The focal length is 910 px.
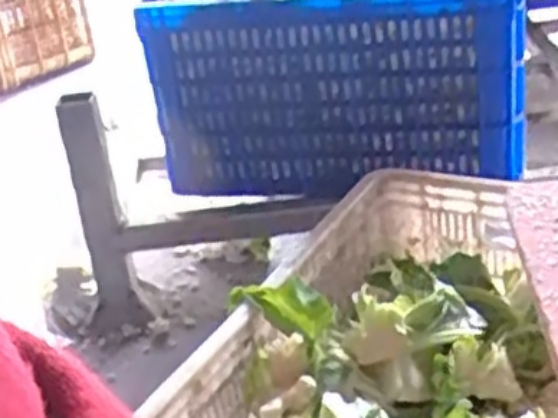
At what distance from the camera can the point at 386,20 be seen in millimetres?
1135

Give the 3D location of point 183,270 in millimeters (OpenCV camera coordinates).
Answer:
(-145, 94, 1403)

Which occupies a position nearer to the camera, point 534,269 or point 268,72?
point 534,269

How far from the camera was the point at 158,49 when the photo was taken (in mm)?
1222

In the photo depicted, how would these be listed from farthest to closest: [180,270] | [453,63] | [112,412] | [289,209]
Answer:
1. [180,270]
2. [289,209]
3. [453,63]
4. [112,412]

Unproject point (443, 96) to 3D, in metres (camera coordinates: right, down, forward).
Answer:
(0.214, -0.146, 1.175)

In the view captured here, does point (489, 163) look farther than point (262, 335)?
Yes

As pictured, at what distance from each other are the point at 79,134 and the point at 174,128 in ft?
0.452

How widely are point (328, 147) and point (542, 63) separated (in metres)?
0.666

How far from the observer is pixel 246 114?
4.061ft

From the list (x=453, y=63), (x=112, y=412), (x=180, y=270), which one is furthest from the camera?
(x=180, y=270)

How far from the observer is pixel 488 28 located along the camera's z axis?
1.141 m

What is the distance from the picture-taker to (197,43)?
47.04 inches

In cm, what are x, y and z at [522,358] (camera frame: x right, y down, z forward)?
(22.9, 14.0, 85.2)

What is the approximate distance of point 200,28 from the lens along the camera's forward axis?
46.73 inches

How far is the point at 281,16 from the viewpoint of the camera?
1154mm

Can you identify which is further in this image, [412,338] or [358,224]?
[358,224]

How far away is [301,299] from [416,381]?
0.122 m

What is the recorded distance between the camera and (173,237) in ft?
4.257

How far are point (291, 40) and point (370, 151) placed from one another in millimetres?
184

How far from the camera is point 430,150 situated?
1202 millimetres

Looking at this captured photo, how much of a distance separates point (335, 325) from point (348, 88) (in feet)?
1.493

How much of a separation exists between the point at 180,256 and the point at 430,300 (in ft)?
2.205
